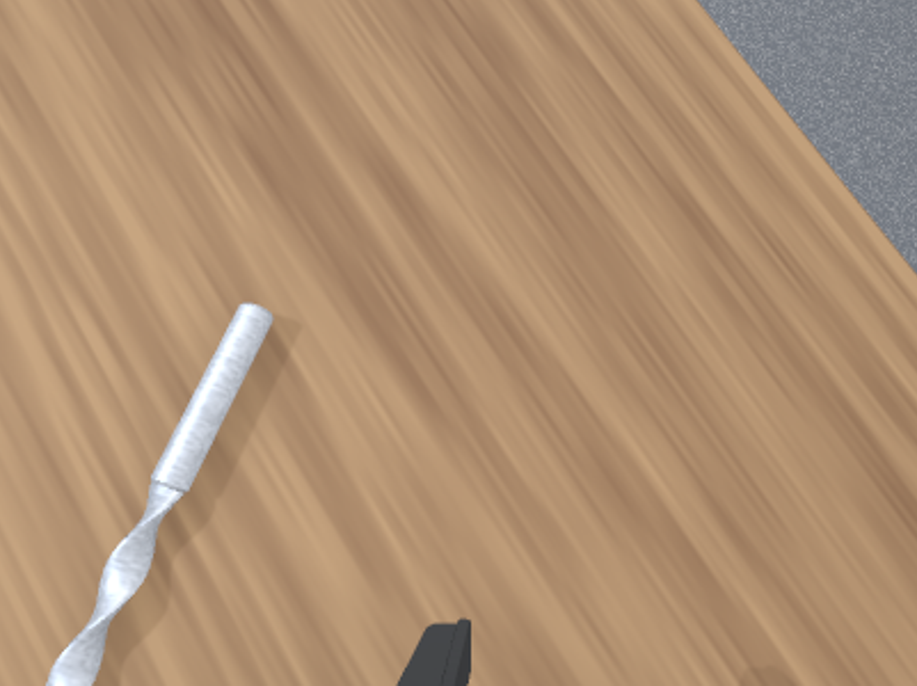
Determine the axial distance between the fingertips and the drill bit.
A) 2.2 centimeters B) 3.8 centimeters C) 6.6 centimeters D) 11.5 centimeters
B
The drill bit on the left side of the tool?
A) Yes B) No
A
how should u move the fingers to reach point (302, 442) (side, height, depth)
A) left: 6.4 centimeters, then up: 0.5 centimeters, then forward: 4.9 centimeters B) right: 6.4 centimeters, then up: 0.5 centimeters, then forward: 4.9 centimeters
A
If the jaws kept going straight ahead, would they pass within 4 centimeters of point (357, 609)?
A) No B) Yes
A
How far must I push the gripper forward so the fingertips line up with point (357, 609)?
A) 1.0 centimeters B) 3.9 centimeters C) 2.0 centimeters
B
